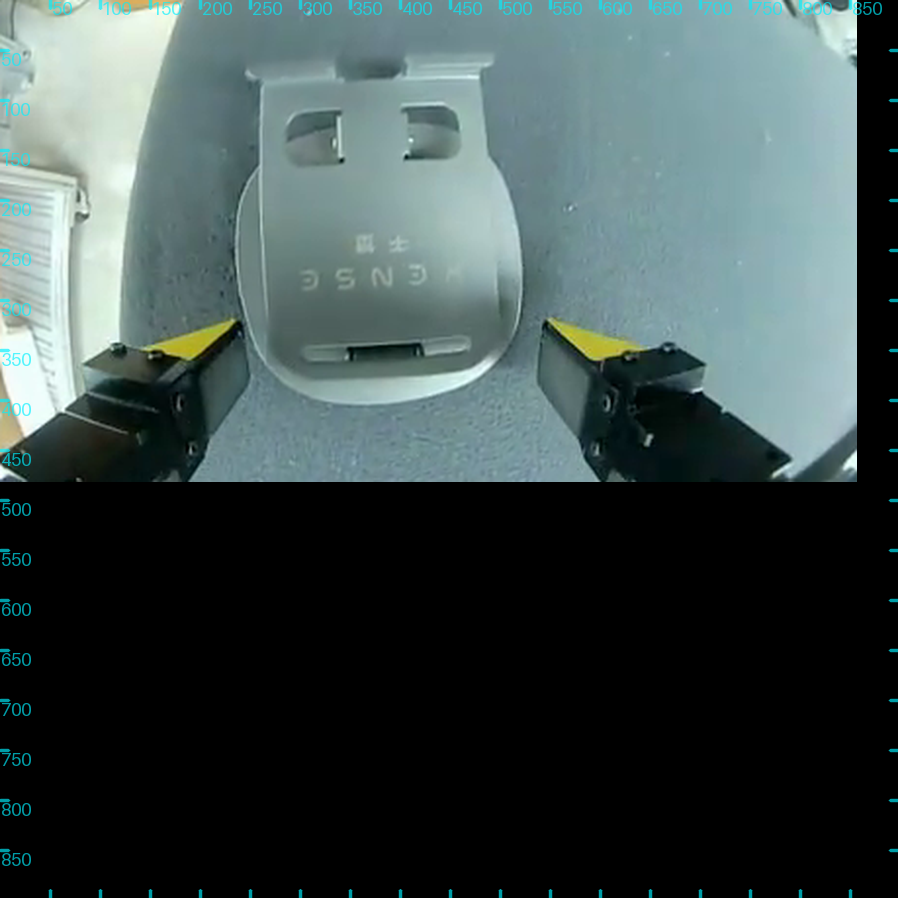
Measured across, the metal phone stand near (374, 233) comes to 0.09 m.
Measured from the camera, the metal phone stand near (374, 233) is 0.10 m away.
